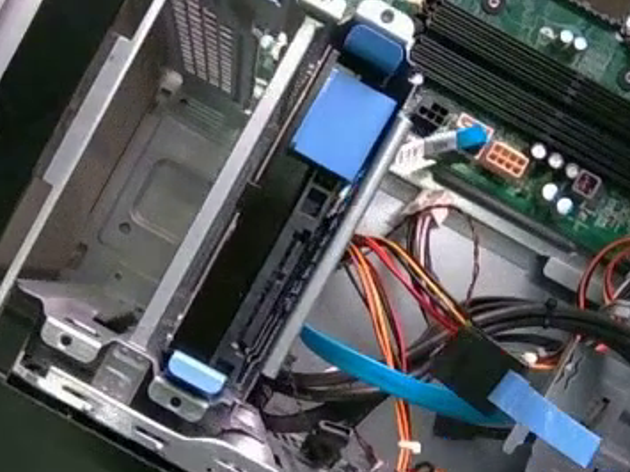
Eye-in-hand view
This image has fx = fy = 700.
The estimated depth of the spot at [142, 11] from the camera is 0.19 metres.
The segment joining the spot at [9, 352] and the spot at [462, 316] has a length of 0.18 metres.
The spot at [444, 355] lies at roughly 0.15 metres from the camera.
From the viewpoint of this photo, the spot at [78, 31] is 0.18 metres away.
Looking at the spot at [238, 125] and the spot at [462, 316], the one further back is the spot at [238, 125].
